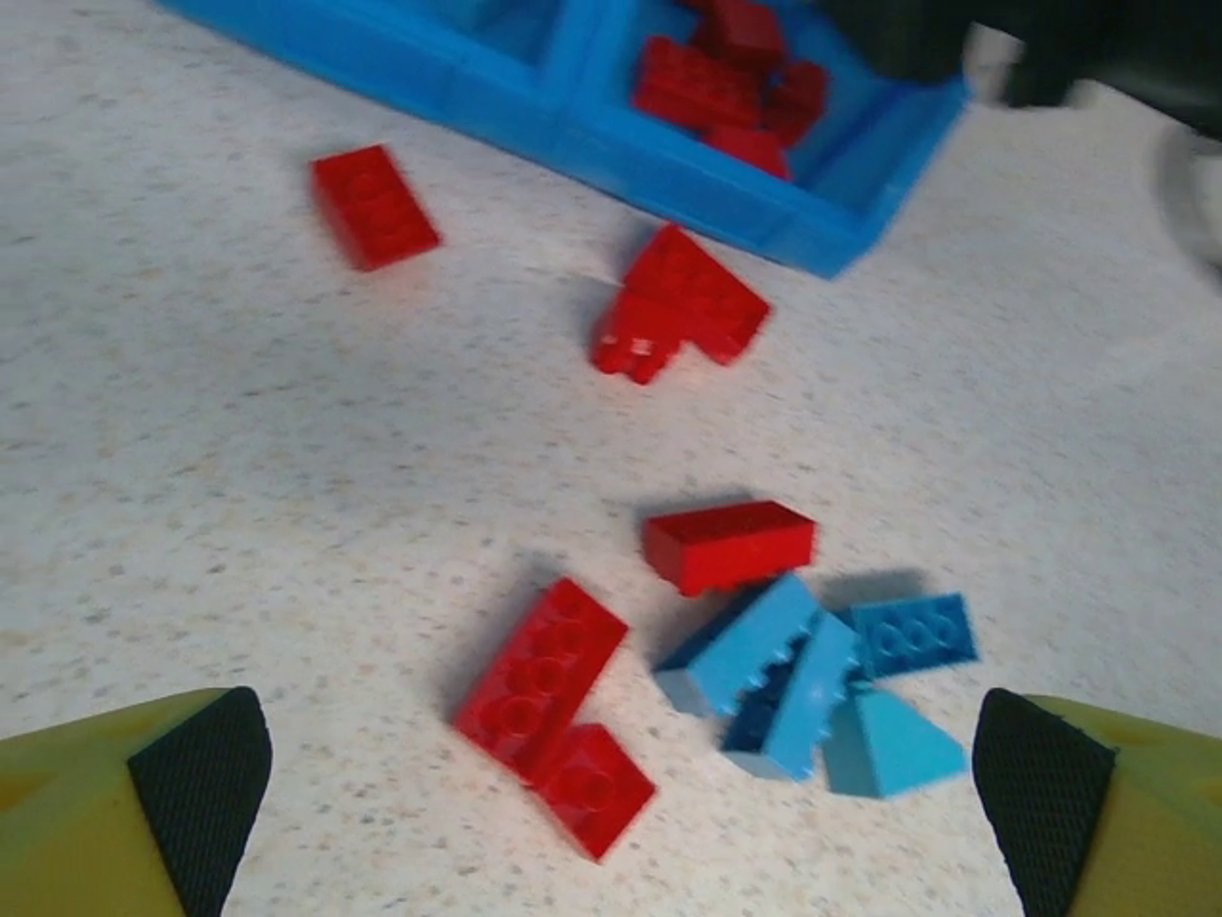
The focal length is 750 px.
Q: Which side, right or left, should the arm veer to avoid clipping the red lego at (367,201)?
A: right
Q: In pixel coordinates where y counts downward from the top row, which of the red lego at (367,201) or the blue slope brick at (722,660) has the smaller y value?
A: the red lego
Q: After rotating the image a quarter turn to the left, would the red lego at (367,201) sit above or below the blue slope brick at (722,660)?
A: below
